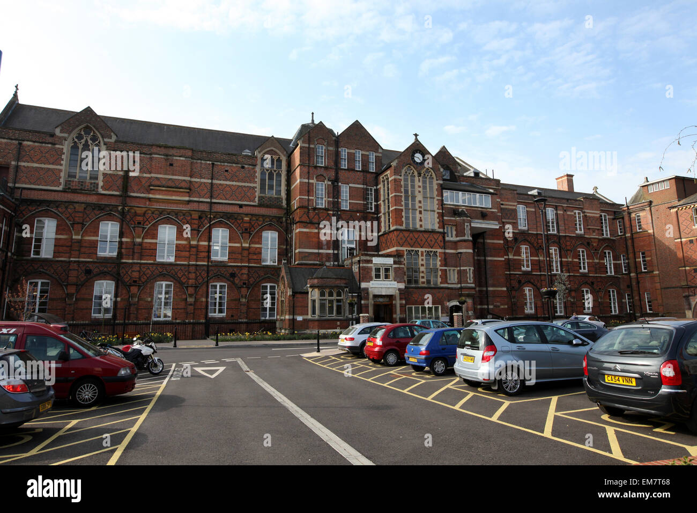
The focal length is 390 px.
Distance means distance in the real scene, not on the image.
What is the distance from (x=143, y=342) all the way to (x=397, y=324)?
971cm

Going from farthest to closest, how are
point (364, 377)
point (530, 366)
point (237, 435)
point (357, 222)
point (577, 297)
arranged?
point (577, 297)
point (357, 222)
point (364, 377)
point (530, 366)
point (237, 435)

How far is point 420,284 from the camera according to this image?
33.2 meters

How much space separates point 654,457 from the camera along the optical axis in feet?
16.9

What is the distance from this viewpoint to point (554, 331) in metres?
10.0

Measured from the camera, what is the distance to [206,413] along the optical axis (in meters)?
8.09

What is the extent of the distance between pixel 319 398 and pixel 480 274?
108 ft

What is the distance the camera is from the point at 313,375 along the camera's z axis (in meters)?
13.4

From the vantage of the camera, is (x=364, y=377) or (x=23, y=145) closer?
(x=364, y=377)

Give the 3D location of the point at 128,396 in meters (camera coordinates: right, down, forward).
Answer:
(-5.57, 3.55, 9.98)

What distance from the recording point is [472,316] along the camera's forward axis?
3062 centimetres

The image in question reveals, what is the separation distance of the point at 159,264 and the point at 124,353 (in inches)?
755

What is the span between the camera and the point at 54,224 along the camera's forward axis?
1168 inches

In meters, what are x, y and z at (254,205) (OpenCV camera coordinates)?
(-8.30, -4.47, 34.81)

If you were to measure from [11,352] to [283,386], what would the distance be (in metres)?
6.48

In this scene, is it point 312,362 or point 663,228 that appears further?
point 663,228

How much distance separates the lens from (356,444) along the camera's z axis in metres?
5.96

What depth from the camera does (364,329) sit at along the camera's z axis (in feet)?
59.4

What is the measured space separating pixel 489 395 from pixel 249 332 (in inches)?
1020

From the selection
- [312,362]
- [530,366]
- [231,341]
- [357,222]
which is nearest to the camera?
[530,366]

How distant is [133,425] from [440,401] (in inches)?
251

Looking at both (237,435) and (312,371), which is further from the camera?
(312,371)

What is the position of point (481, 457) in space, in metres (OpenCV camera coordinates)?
(1.80, 2.71, 5.33)
